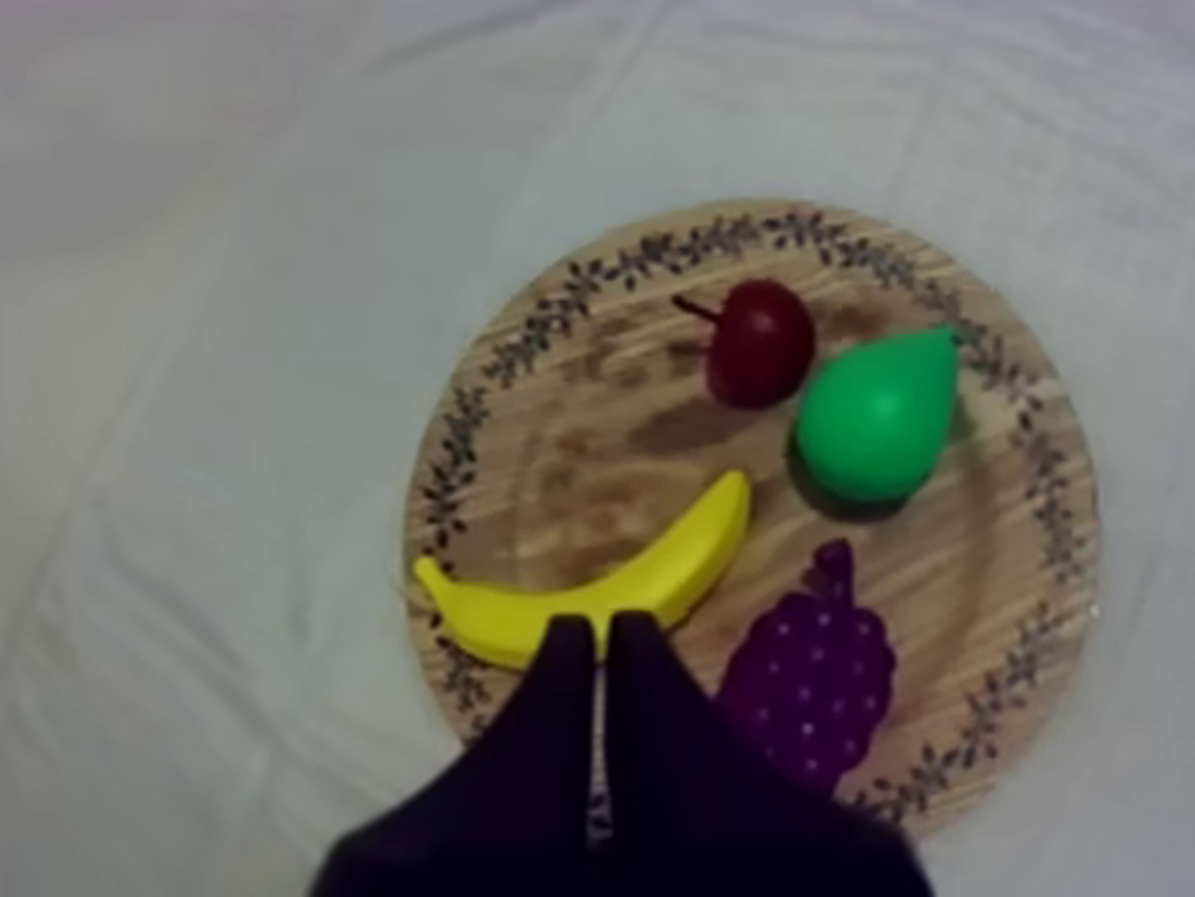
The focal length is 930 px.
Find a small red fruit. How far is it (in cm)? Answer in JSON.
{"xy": [757, 342], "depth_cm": 40.3}
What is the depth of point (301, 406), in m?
0.512
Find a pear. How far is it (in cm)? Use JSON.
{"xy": [878, 416], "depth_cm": 36.1}
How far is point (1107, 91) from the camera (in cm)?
43.3
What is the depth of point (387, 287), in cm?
51.9
